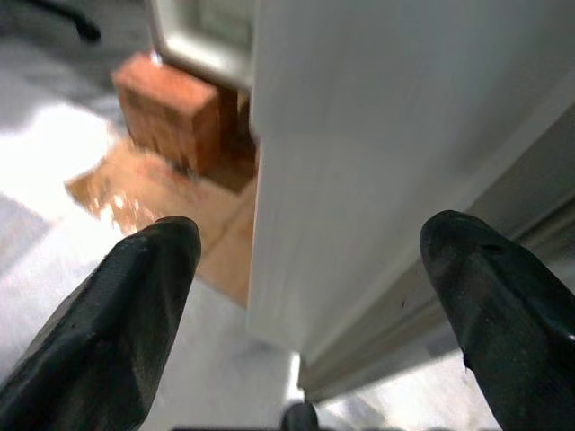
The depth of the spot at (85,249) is 76cm.
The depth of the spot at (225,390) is 65cm.
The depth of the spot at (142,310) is 7cm.
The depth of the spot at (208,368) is 67cm.
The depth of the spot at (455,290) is 8cm.
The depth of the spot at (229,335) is 70cm.
